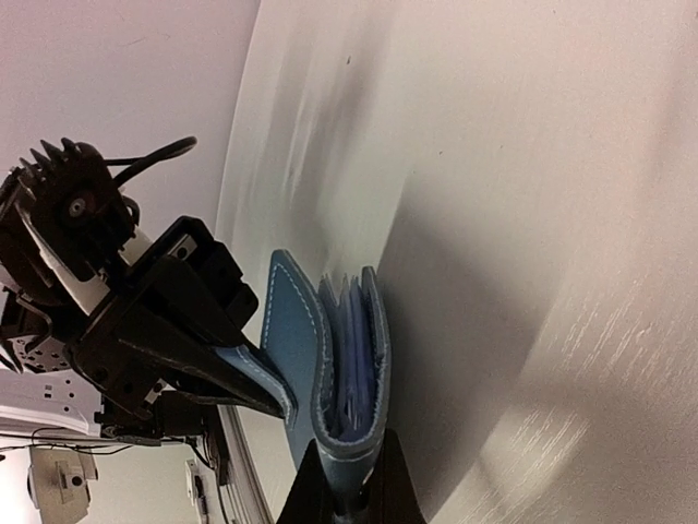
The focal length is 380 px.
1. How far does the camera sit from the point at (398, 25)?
13 cm.
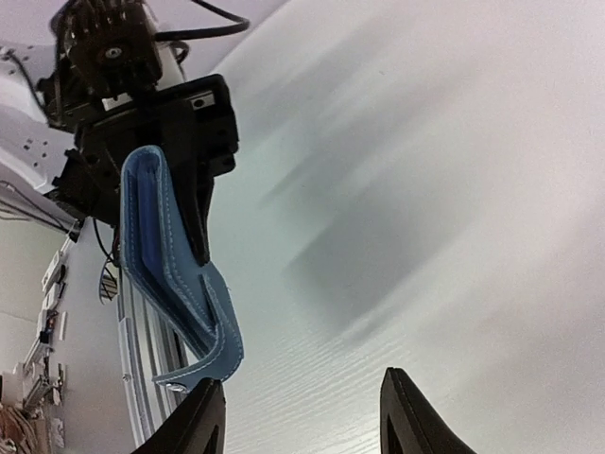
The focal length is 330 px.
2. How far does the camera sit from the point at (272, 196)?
32 cm.
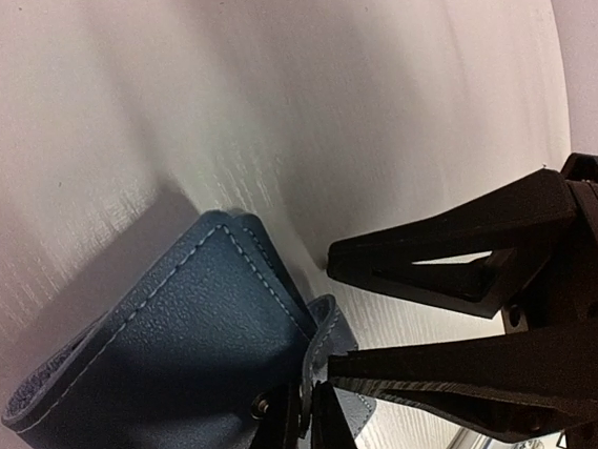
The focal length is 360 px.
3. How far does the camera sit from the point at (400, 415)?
18 cm.
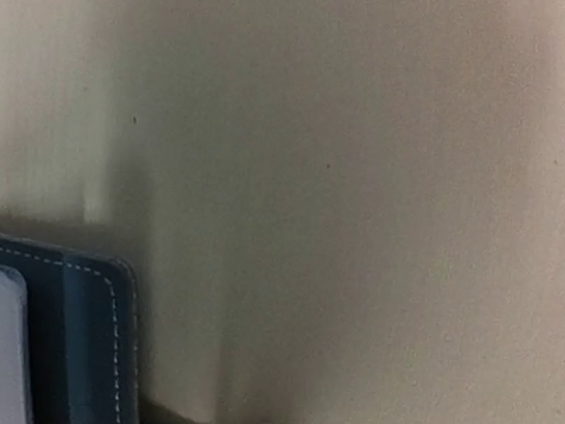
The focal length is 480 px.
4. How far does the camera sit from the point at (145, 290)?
10 cm.
